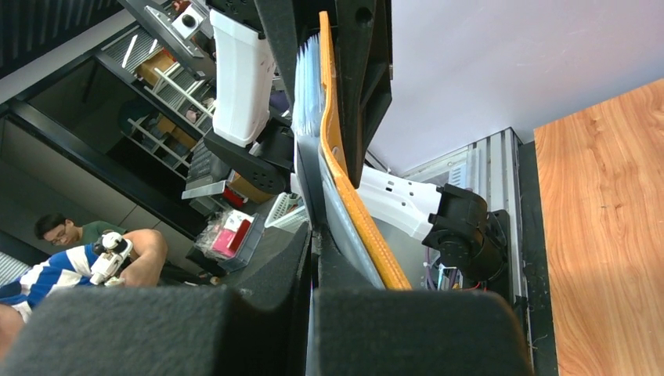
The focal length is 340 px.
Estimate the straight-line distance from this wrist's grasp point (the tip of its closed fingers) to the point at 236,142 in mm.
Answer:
311

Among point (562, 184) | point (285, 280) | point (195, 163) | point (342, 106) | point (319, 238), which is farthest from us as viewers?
point (195, 163)

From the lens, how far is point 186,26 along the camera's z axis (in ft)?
2.160

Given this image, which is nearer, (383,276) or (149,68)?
(383,276)

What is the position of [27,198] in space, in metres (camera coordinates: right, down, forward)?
(-3.137, 0.130, 3.474)

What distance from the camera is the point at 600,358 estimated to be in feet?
1.116

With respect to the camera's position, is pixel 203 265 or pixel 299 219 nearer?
pixel 299 219

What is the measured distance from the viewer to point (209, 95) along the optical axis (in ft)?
13.943

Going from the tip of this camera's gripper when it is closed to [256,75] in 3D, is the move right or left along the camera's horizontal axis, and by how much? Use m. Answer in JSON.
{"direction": "left", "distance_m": 0.068}

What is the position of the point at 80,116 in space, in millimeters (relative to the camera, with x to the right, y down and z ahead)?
(-2923, -819, 3921)

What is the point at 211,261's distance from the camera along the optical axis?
3890 mm

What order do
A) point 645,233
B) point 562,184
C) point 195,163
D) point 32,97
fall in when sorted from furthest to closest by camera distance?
1. point 32,97
2. point 195,163
3. point 562,184
4. point 645,233

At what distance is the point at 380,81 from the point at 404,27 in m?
0.448

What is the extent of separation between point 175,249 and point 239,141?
4174 millimetres

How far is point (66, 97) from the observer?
3.744 m

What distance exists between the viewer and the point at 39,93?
335.2 centimetres

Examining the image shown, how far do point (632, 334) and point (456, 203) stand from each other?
0.697 feet

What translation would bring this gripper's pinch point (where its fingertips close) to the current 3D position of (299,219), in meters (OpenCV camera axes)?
(-0.078, 0.077, 0.819)

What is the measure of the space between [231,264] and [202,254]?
1.589 ft

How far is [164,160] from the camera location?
4419mm

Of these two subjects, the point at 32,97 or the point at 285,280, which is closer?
the point at 285,280

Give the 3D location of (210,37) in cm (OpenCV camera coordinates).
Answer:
(-24.1, -30.0, 67.9)

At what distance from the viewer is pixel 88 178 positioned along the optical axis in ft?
11.981

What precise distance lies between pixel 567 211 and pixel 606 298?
0.447ft

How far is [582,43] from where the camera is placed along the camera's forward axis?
518mm

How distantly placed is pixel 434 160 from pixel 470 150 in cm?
9.0

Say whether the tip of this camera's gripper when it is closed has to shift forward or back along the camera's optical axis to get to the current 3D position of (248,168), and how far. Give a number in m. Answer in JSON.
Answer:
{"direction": "forward", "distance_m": 0.305}
